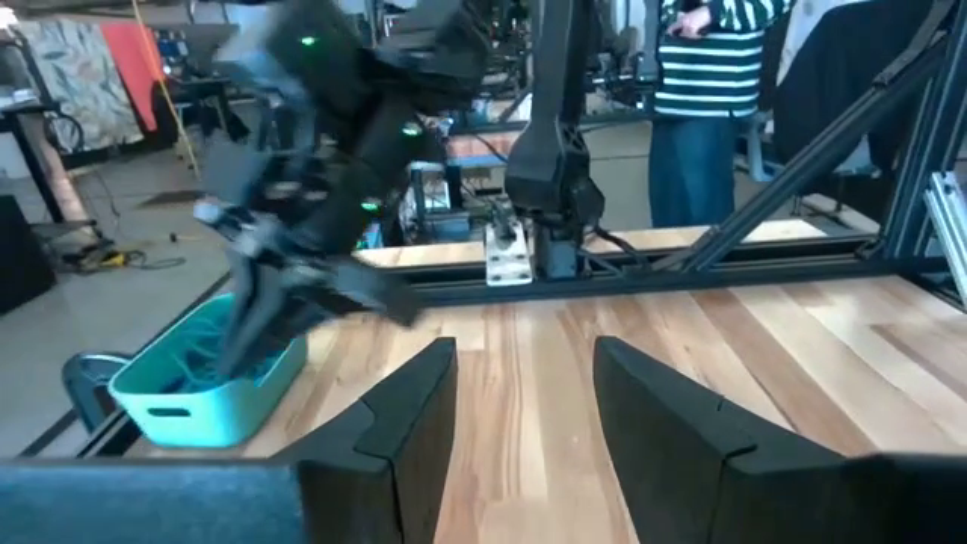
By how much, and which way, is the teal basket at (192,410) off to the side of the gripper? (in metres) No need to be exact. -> Roughly 0.22 m left.
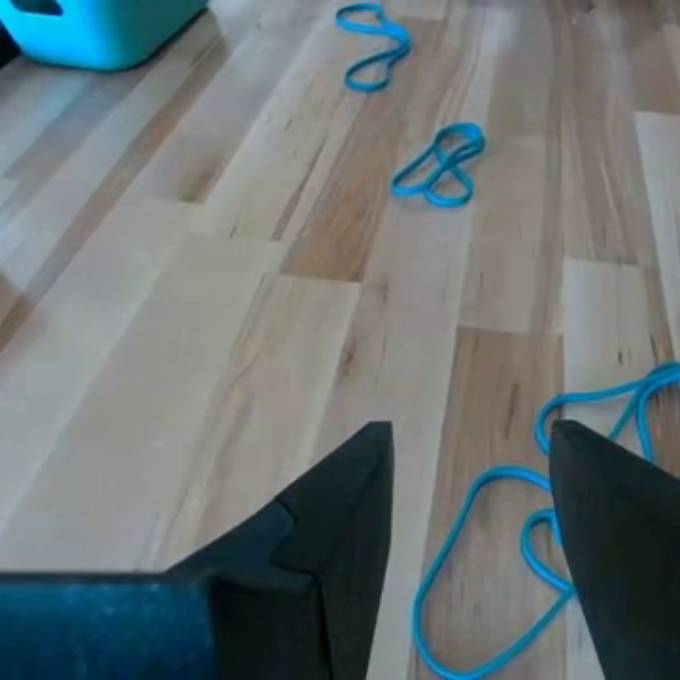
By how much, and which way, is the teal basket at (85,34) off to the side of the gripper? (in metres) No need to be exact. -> Roughly 0.22 m left.
